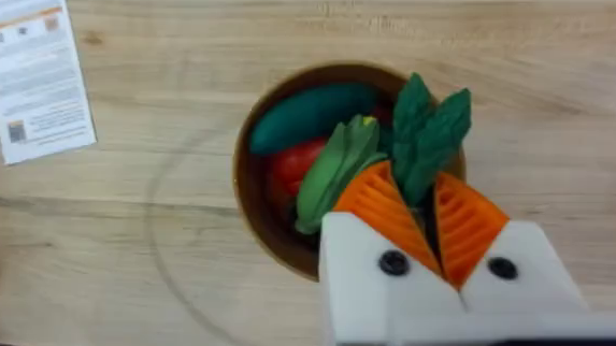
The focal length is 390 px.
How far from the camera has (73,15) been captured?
1.331 ft

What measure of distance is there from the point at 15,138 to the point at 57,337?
197 mm

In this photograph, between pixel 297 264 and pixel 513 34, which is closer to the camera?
pixel 297 264

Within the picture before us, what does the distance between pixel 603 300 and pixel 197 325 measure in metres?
0.34

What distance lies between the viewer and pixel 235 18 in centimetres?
38.7

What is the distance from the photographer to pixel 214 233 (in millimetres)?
354

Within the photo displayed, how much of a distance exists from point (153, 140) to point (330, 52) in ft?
0.62

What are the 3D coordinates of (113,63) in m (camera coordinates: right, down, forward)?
(-0.194, -0.109, 0.392)

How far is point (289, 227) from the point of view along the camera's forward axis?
0.960 ft

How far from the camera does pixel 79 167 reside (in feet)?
1.24

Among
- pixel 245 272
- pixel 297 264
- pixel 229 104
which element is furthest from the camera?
pixel 229 104

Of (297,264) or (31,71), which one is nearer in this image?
(297,264)

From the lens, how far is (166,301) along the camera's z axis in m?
0.35

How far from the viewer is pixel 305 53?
0.37 m

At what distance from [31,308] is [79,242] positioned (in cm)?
7.2

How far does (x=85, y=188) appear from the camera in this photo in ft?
1.22

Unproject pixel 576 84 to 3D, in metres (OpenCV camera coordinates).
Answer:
(0.237, -0.078, 0.345)

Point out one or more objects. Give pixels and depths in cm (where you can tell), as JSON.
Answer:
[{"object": "bucket", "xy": [255, 212], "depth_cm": 27.0}, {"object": "dark-green leafy vegetable", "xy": [428, 130]}]
